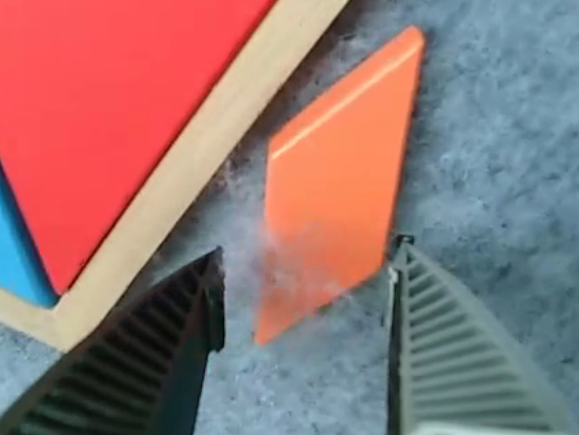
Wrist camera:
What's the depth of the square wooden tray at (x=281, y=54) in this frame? roughly 10.5 centimetres
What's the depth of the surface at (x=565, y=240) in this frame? roughly 13.4 centimetres
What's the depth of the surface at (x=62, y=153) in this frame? roughly 11.3 centimetres
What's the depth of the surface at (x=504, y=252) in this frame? roughly 13.6 centimetres
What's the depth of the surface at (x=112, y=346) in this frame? roughly 9.8 centimetres
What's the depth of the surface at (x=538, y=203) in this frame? roughly 13.0 centimetres
